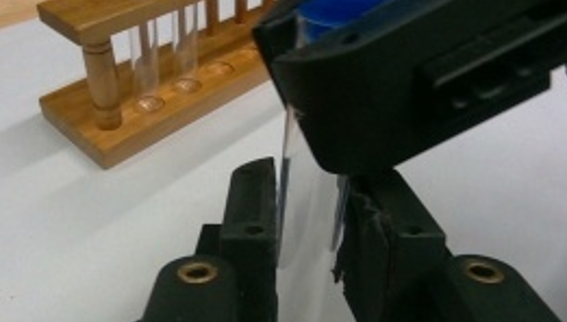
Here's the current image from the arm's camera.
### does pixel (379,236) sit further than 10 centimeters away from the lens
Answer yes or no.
no

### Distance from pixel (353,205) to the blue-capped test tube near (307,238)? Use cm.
Somewhere around 1.3 centimeters.

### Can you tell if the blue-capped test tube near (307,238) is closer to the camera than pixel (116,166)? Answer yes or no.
yes

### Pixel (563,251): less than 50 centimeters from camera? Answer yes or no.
yes

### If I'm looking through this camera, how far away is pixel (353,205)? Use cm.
That's 9.1 centimeters.

